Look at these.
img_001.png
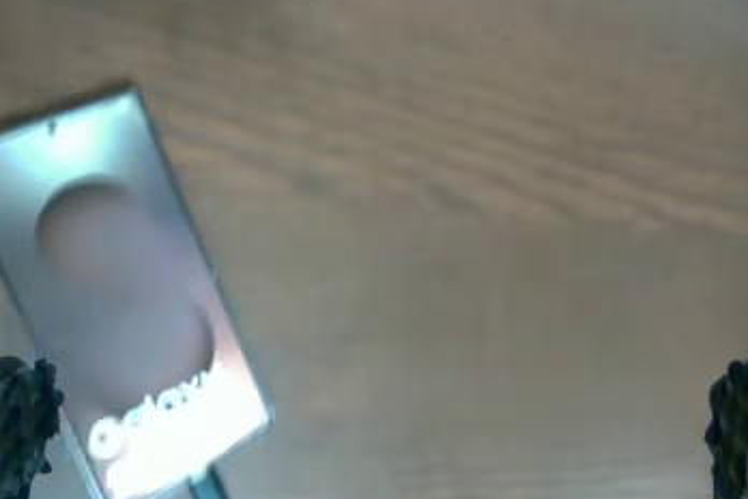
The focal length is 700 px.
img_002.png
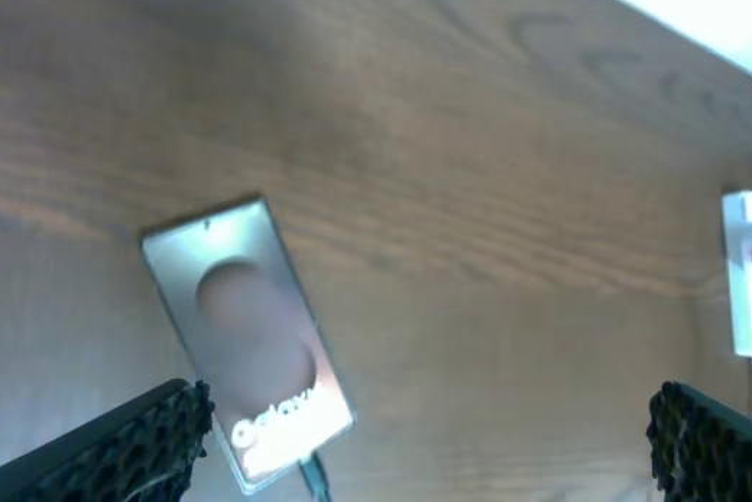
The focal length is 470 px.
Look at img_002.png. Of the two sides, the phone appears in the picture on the left.
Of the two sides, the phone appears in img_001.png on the left.
